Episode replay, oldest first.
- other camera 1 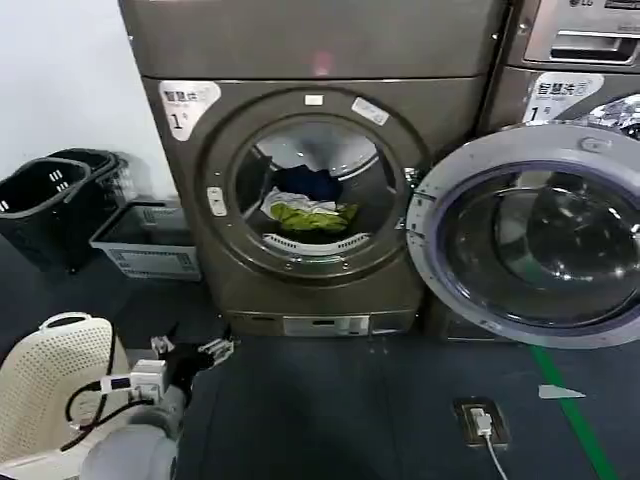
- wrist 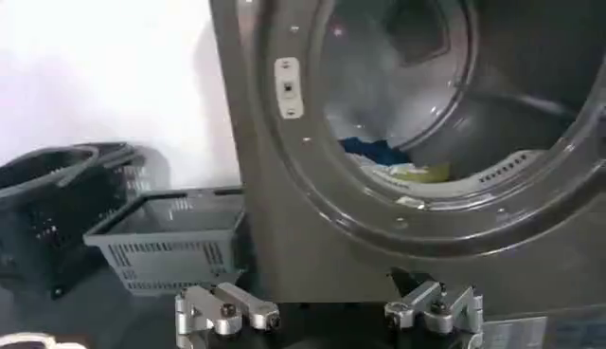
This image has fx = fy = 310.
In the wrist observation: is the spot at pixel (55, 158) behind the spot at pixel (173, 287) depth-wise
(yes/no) Yes
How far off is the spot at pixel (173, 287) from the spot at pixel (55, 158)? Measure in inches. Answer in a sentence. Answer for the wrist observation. It's about 14.7 in.
